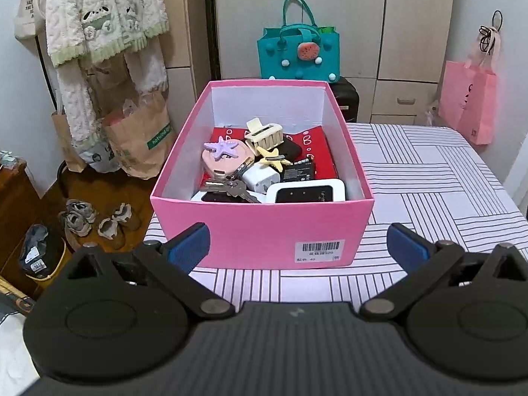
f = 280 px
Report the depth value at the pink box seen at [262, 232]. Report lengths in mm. Its depth is about 249 millimeters.
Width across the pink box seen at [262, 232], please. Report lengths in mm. Just about 207 millimeters.
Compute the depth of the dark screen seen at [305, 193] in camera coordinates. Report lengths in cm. Somewhere near 33.4 centimeters.
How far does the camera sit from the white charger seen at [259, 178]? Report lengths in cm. Roughly 37.2 centimeters.
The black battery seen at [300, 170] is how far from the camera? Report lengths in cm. Maybe 39.2 centimeters.
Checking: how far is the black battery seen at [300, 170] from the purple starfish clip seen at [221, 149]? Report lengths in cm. Just about 11.8 centimeters.
